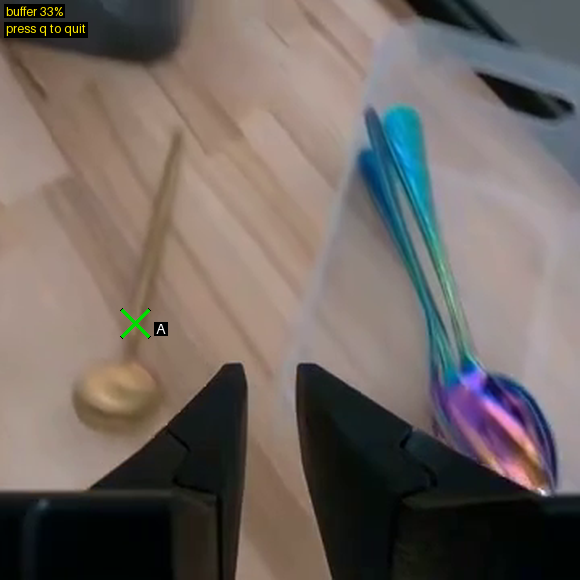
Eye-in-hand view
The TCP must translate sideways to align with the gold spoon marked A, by 5.8 cm to the left.
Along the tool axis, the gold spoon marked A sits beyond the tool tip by 14.5 cm.
